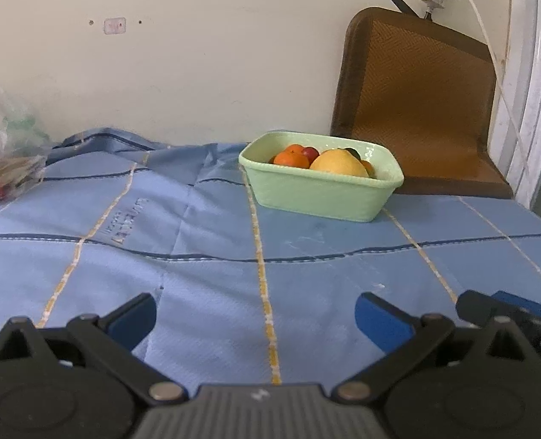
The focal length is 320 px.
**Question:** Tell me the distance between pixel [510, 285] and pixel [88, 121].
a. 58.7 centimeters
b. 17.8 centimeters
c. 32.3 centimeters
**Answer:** a

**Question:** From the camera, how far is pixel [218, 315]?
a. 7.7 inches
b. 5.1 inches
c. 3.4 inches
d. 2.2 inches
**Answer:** a

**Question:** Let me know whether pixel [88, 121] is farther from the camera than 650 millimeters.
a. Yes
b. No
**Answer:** b

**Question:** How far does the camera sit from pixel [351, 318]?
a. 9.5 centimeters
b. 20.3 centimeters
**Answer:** b

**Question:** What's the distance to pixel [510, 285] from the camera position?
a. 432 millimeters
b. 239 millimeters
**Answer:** b

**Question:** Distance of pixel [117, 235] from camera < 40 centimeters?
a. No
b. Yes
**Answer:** b

